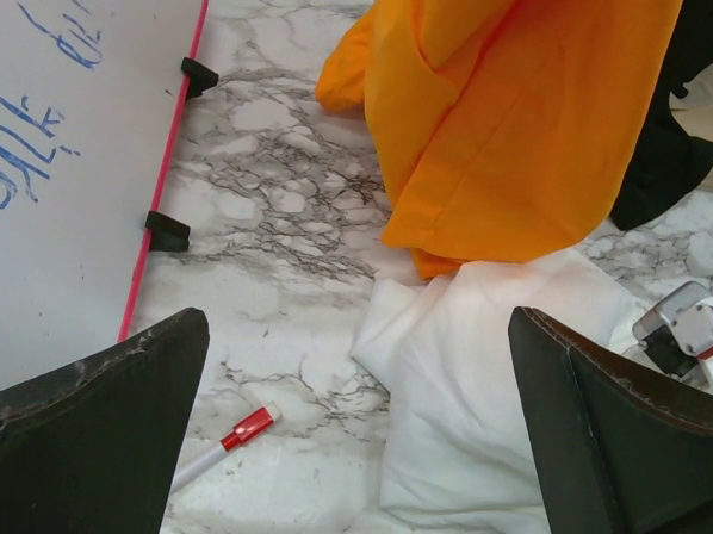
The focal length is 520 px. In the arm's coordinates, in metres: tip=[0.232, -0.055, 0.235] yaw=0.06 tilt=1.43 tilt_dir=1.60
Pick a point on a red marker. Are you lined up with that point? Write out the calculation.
Red marker: at (228, 439)
Spot straight below the gripper: (295, 460)
Gap right in the image ≈ -0.044 m
Gap up in the image ≈ 0.009 m
Image right, in the arm's axes = (cos(yaw), sin(yaw)) = (cos(0.06), sin(0.06)) = (0.998, 0.060)
Image up, in the arm's axes = (-sin(yaw), cos(yaw)) = (-0.060, 0.998)
Move = gap right × image right + gap up × image up = -0.044 × (0.998, 0.060) + 0.009 × (-0.060, 0.998) = (-0.044, 0.006) m
New position = tip + move = (0.232, -0.055) + (-0.044, 0.006) = (0.188, -0.049) m
Distance to move = √((-0.044)² + 0.006²) = 0.044 m
Lined up (within 0.02 m)? 0.044 ≥ 0.02, so no
